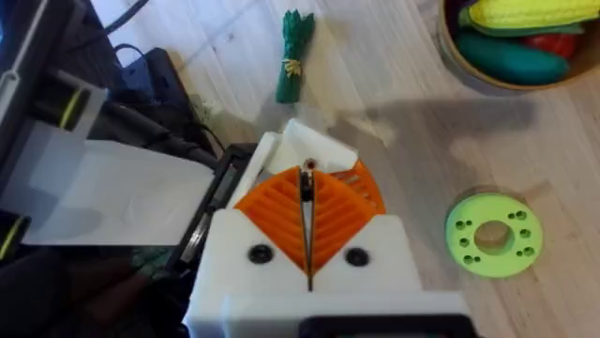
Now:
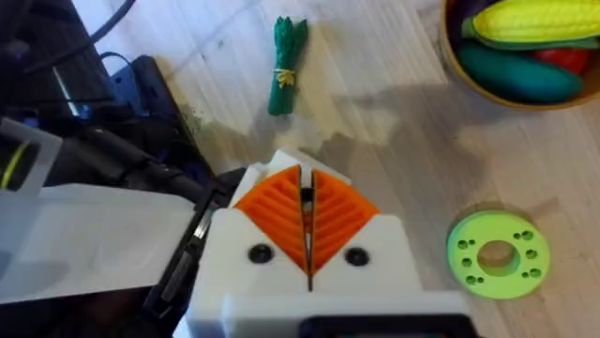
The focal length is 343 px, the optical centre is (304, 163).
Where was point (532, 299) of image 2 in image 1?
[526, 277]
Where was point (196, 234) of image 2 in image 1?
[215, 197]
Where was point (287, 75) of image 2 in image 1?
[294, 65]
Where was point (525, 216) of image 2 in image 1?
[519, 197]
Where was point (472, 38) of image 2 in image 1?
[469, 27]
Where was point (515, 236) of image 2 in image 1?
[509, 216]
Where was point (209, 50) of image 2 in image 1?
[220, 43]
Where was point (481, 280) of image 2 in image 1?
[478, 259]
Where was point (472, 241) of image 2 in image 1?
[469, 222]
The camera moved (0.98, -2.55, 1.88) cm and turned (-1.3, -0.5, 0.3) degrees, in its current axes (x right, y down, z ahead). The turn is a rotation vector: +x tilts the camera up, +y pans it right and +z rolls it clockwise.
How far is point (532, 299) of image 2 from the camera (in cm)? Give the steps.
Match in image 1: (526, 277)
Lens distortion: small
Without the rotation = (526, 277) rotated by (1.3, 0.5, -0.3) degrees = (529, 268)
Parallax in y = 268 - 299 = -31 px
Pixels from centre = 268 - 163 = 105 px
Depth = (focal length × move down - pixels from centre × move ahead) / parallax = (343 × (-2.55) - 105 × 1.88) / (-31) = (-874.65 - 197.4) / (-31) = -1072.05 / (-31) = 34.6 cm
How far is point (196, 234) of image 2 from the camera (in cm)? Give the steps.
Match in image 1: (215, 197)
Lens distortion: small
Without the rotation = (215, 197) rotated by (1.3, 0.5, -0.3) degrees = (219, 190)
Parallax in y = 190 - 234 = -44 px
Pixels from centre = 190 - 163 = 27 px
Depth = (focal length × move down - pixels from centre × move ahead) / parallax = (343 × (-2.55) - 27 × 1.88) / (-44) = (-874.65 - 50.76) / (-44) = -925.41 / (-44) = 21.0 cm
